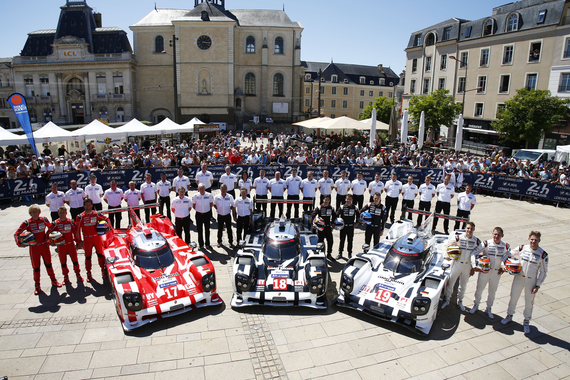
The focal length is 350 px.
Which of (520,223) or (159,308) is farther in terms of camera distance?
(520,223)

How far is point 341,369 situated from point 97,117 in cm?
5394

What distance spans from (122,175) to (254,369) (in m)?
12.6

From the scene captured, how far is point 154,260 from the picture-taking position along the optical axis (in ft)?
24.2

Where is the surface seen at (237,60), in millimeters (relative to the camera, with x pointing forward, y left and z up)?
(47844, 6573, 17861)

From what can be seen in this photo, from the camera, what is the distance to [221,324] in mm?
6641

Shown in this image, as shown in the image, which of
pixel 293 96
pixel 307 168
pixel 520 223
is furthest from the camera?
pixel 293 96

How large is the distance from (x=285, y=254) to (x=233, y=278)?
4.22 ft

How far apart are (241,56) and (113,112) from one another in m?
19.8

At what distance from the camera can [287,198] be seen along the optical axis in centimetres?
1259

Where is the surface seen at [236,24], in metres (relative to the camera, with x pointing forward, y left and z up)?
(45.53, 6.33, 21.63)

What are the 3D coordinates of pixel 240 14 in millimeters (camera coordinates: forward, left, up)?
(49781, 6441, 25204)

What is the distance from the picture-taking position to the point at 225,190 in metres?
9.94

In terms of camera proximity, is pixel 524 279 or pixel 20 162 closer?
pixel 524 279

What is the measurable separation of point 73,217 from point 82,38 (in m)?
48.7

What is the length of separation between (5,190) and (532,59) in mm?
39519

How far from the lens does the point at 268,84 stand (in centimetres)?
4888

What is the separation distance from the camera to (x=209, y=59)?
44625 mm

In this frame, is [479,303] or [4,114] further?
[4,114]

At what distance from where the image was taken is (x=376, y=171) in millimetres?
17375

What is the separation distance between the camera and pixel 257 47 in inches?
1895

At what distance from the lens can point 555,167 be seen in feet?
56.9

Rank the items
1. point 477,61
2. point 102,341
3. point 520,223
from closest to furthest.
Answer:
point 102,341 → point 520,223 → point 477,61
